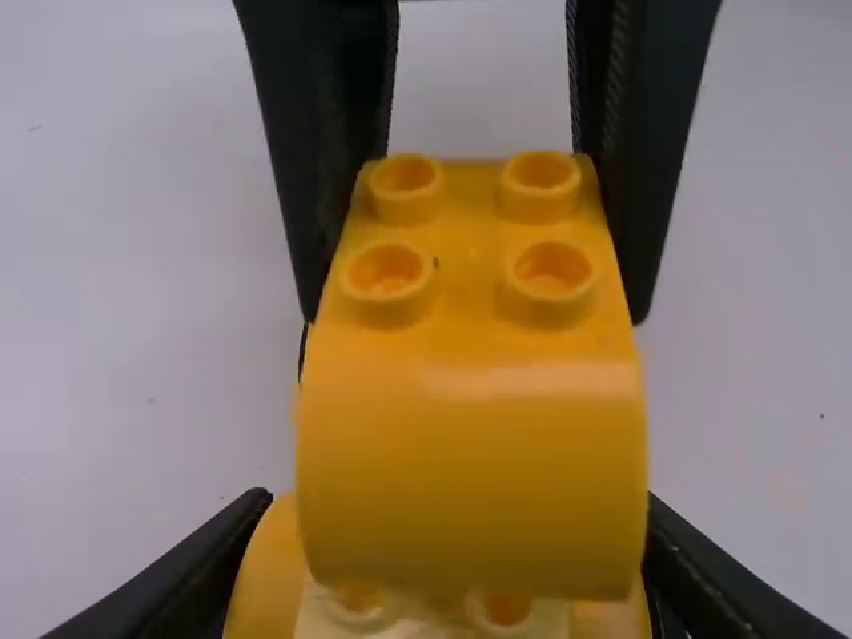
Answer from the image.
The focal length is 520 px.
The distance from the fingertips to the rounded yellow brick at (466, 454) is 5.2 centimeters.
